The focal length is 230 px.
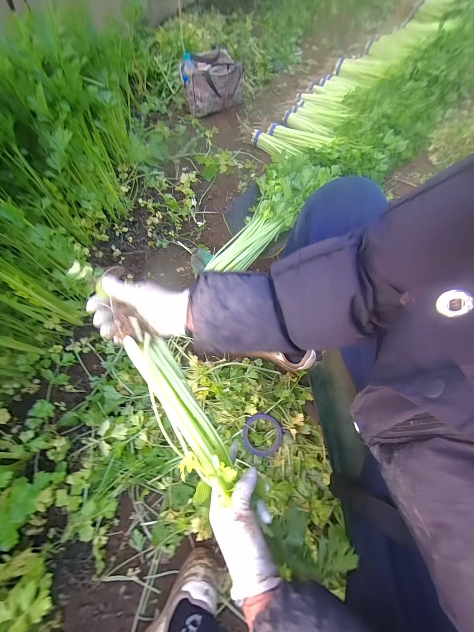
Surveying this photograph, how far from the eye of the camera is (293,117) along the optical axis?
3.579 feet

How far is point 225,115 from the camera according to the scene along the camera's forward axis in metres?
1.16

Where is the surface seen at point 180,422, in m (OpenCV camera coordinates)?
(-0.076, 0.145, 0.314)

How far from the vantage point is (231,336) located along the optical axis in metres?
0.30

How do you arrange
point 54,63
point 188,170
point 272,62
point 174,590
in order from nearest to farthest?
point 174,590, point 54,63, point 188,170, point 272,62

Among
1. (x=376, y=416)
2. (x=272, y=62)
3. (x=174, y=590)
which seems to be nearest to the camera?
(x=376, y=416)

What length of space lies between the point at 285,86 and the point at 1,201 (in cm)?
183.8

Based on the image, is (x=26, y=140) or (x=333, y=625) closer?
(x=333, y=625)

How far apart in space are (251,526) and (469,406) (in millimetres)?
268

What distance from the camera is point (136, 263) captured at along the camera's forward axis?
87.8 cm

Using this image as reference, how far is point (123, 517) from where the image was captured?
0.57m

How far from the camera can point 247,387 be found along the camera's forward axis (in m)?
0.65

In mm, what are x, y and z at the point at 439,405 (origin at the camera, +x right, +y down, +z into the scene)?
(122, 54, 139)

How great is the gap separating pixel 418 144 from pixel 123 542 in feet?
6.12

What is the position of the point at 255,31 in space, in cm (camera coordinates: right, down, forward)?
(9.0, -141.8, 115.3)

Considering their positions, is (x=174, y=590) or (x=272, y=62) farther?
(x=272, y=62)

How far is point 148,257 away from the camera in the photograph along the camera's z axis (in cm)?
88.9

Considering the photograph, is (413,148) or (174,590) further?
(413,148)

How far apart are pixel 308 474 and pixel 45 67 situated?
1.19m

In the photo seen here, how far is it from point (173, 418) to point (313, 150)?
46.76 inches

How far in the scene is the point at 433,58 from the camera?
1.15 metres

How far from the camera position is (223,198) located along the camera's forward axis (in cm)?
102.5

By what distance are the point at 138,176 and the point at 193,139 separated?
353 mm
